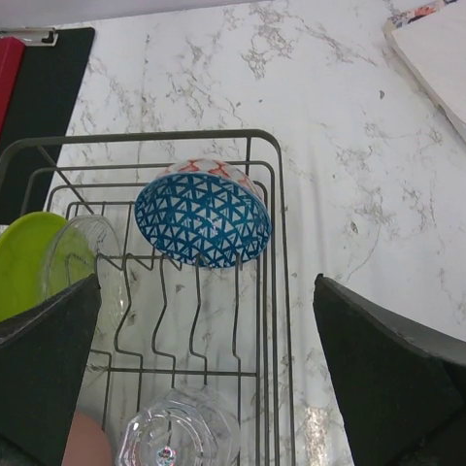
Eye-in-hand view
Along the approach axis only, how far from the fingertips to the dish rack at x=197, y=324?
about 0.095 meters

